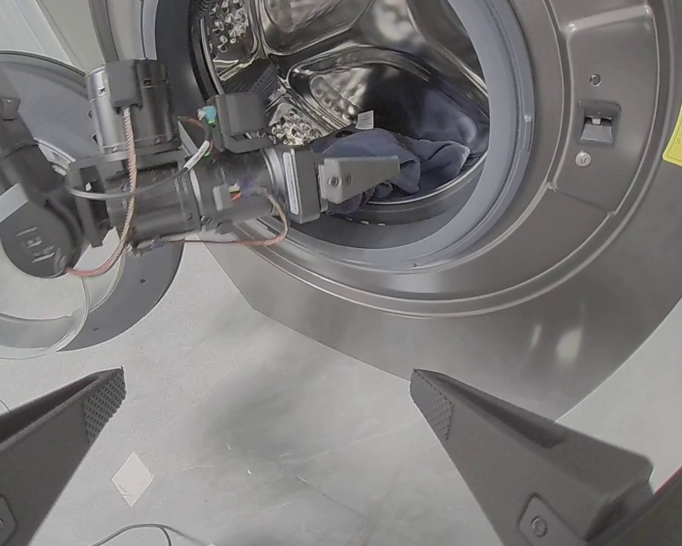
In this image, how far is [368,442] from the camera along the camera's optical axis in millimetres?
500

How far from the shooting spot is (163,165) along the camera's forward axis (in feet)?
0.583

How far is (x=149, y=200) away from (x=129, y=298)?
298mm

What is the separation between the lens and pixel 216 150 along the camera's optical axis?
0.200 meters

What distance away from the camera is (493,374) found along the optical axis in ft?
1.226

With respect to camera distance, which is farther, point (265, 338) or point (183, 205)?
point (265, 338)

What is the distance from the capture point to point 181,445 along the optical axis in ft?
1.759

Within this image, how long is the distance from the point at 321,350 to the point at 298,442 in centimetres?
17.9

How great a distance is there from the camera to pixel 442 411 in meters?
0.095

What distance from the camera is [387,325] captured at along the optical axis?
40.2 centimetres

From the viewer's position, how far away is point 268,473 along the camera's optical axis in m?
0.490

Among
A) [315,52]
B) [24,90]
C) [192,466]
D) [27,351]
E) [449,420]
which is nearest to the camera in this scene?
[449,420]

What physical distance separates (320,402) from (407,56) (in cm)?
58.0

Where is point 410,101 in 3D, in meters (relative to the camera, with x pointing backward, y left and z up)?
(-0.451, -0.120, 0.263)

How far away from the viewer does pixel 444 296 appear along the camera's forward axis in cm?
29.9

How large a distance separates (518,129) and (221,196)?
0.184m

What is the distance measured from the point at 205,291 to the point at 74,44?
659mm

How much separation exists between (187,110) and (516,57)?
302mm

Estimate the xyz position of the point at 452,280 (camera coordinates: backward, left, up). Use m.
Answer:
(-0.276, -0.097, -0.008)

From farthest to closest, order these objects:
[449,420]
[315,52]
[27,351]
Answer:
[315,52]
[27,351]
[449,420]

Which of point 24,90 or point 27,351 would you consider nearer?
point 24,90

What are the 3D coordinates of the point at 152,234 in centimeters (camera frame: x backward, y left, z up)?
(-18.2, 12.5, 2.3)

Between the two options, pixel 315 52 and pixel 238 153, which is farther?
pixel 315 52
